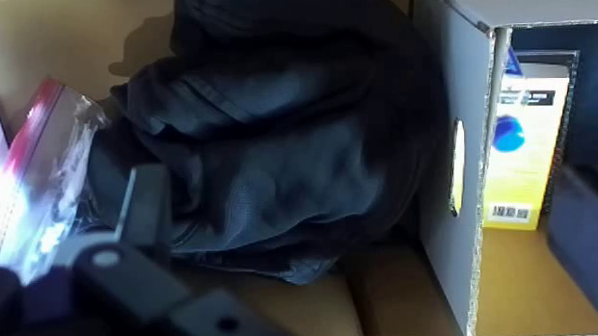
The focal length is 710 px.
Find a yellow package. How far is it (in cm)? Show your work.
Position in the image: (519, 190)
Edges: (507, 228), (538, 63)
Size in the image = √((538 − 507)² + (228 − 63)²) = 168 px
Physical size ≈ 22.0 cm
Distance from the camera = focal length × physical size ÷ size in the image = 710 × 22.0 ÷ 168 = 93.0 cm
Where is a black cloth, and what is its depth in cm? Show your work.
Position in the image: (287, 116)
Edges: (150, 65), (442, 149)
Size in the image = √((442 − 150)² + (149 − 65)²) = 304 px
Physical size ≈ 32.6 cm
Distance from the camera = focal length × physical size ÷ size in the image = 710 × 32.6 ÷ 304 = 76.1 cm
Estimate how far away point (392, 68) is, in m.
0.732
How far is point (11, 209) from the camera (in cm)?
81.4
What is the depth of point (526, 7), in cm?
68.6
